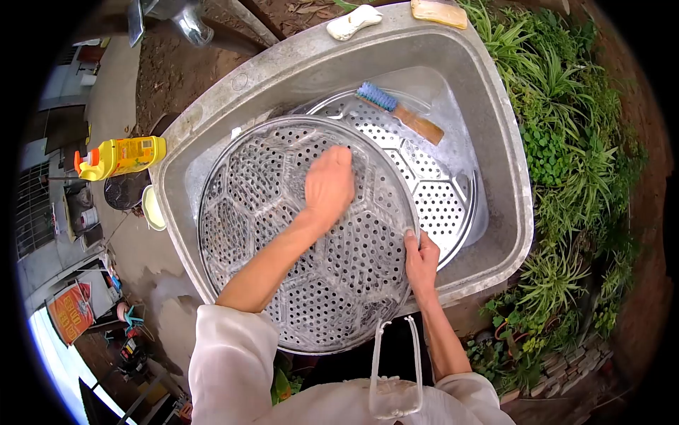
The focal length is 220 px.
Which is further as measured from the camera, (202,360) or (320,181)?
(320,181)

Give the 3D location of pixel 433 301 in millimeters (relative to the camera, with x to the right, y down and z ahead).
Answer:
(146, 129, 339)

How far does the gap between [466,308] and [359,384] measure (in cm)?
125.4

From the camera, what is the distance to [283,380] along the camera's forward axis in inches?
39.17

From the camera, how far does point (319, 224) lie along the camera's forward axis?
34.2 centimetres

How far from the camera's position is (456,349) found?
29.9 centimetres

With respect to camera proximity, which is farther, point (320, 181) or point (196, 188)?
point (196, 188)

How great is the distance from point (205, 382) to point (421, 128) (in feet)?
1.83

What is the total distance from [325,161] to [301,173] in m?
0.05

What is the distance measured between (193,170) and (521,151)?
733mm

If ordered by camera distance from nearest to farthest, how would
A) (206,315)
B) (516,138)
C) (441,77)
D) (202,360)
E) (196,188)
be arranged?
1. (202,360)
2. (206,315)
3. (516,138)
4. (441,77)
5. (196,188)

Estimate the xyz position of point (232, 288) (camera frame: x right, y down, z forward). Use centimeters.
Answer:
(-15.3, 8.3, 25.0)

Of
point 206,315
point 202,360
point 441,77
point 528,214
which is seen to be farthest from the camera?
point 441,77

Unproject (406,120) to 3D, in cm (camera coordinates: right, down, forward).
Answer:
(12.4, -22.5, 41.5)

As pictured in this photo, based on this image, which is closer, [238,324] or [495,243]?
[238,324]

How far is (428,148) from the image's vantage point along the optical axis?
0.43 meters

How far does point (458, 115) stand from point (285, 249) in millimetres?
445

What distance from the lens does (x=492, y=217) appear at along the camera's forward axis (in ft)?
1.41

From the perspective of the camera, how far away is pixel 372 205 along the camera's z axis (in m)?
0.39

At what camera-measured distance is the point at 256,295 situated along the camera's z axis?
26.1 cm

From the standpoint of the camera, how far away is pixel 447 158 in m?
0.43

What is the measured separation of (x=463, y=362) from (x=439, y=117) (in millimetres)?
488

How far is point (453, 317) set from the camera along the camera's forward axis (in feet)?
4.10
